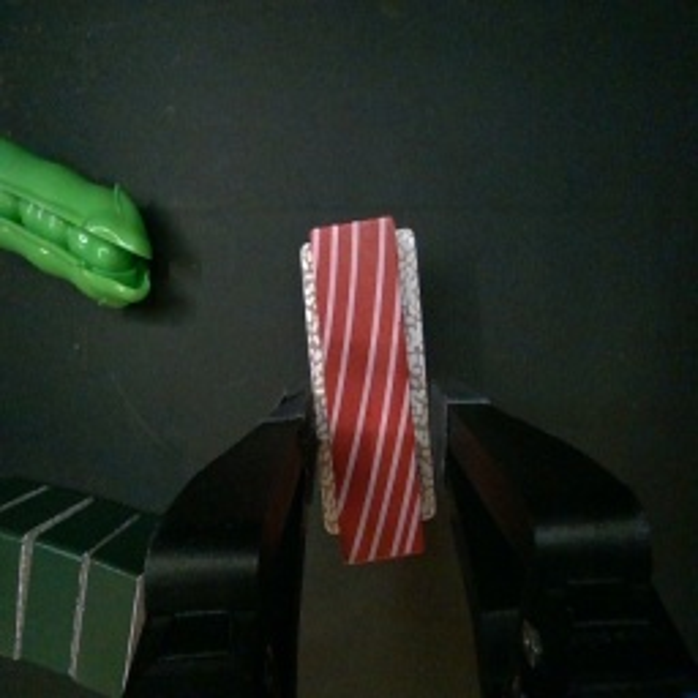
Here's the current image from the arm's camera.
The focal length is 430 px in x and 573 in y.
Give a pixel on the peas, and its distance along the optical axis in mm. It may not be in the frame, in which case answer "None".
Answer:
(77, 230), 154 millimetres
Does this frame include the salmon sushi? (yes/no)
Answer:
yes
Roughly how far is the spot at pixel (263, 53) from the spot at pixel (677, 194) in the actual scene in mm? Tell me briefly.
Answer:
The distance is about 154 millimetres.
